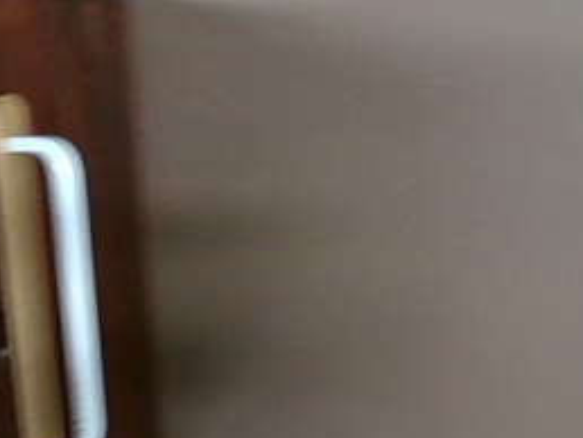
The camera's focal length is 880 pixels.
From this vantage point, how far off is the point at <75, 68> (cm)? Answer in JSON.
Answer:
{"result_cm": 49.4}
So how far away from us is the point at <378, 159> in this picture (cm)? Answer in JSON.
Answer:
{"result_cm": 53.9}
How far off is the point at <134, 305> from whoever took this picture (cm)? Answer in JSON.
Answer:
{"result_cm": 56.5}
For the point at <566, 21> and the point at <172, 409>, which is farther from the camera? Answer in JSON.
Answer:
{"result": "point at <172, 409>"}
